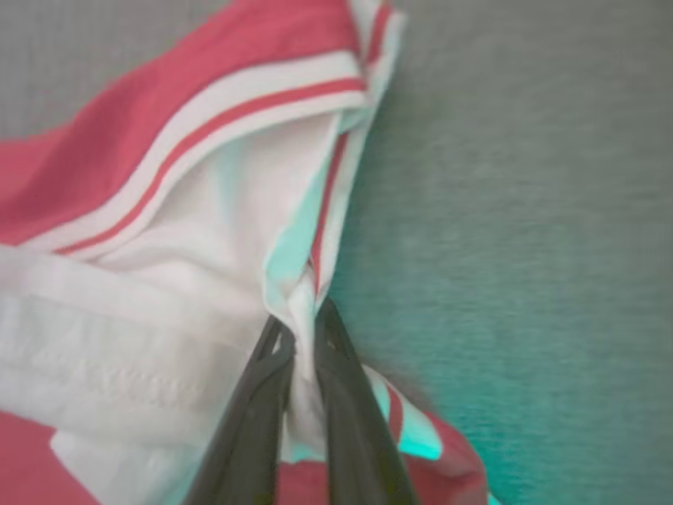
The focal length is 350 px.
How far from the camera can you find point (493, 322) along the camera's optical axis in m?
0.093

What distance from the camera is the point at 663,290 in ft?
0.290

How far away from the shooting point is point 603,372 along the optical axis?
0.088 metres

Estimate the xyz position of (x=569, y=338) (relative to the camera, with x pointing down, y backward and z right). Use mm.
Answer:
(22, -90, 58)

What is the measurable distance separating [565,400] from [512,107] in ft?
0.251

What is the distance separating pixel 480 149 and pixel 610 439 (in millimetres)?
80

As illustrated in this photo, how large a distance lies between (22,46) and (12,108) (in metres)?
0.029

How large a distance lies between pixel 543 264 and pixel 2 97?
0.209 metres

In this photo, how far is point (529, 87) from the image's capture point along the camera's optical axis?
9.9cm

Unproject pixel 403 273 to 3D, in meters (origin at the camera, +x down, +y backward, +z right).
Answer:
(0.006, -0.098, 0.018)

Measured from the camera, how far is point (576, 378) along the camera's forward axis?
8.9 cm

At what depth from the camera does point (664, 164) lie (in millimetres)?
92

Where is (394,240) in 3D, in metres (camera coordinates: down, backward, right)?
(-0.003, -0.099, 0.016)

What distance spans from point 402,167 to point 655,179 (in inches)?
2.41

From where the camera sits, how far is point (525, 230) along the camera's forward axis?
0.094 metres

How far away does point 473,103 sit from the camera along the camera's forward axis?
0.101m

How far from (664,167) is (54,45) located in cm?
20.9

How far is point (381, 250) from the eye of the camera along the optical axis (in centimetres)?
9.9
